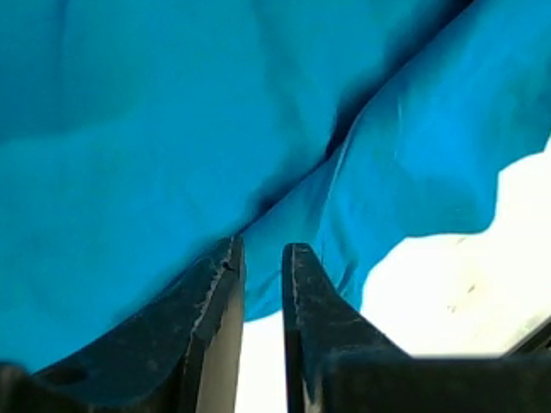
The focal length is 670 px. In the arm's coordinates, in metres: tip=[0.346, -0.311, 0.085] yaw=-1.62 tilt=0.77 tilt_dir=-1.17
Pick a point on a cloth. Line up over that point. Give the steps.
Cloth: pixel (97, 21)
Going straight down, the gripper lands at: (124, 151)
Error right in the image ~ -0.002 m
Error up in the image ~ 0.039 m
Image right, in the arm's axes = (cos(yaw), sin(yaw)) = (cos(-1.62), sin(-1.62)) = (-0.049, -0.999)
Image up, in the arm's axes = (-sin(yaw), cos(yaw)) = (0.999, -0.049)
Move = error right * image right + error up * image up = -0.002 * (-0.049, -0.999) + 0.039 * (0.999, -0.049) = (0.039, 0.000) m
New position = tip + move = (0.346, -0.311) + (0.039, 0.000) = (0.385, -0.311) m
Distance to move = sqrt(0.039**2 + 0.000**2) = 0.039 m
Lined up before moving (within 0.02 m)? 0.039 >= 0.02, so no
